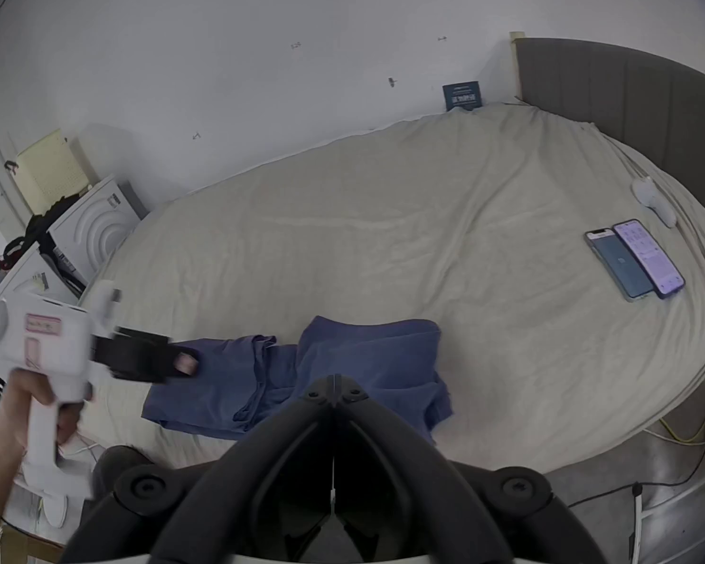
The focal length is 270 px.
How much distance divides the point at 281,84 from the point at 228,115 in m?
0.298

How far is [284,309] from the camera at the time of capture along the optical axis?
1.370 ft

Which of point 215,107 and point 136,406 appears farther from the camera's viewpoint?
point 215,107

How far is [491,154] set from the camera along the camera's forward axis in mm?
568

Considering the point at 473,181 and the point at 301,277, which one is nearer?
the point at 301,277

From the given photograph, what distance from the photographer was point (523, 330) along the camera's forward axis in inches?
11.20

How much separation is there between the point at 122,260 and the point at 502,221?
125.0 centimetres

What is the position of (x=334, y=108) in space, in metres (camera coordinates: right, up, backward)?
(-0.067, 0.763, -1.020)

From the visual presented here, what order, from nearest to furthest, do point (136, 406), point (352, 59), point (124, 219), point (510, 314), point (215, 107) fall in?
point (510, 314) → point (136, 406) → point (352, 59) → point (215, 107) → point (124, 219)

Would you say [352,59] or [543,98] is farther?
[352,59]

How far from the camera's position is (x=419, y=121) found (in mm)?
906

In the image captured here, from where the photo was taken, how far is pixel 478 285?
349 mm

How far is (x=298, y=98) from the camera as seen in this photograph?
0.983m

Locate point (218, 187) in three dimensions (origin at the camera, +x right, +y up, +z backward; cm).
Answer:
(-57.9, 40.6, -102.4)

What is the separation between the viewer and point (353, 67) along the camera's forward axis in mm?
891

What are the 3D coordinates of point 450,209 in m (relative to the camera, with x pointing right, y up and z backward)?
(0.184, 0.133, -0.471)

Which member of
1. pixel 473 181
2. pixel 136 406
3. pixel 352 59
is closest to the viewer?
pixel 136 406

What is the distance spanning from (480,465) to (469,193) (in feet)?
1.509

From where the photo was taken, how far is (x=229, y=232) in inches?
25.85

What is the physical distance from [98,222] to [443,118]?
1.717m

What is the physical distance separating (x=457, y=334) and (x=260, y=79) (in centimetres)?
123.8

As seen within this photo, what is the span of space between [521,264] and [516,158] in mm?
347

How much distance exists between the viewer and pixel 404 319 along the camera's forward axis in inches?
13.70
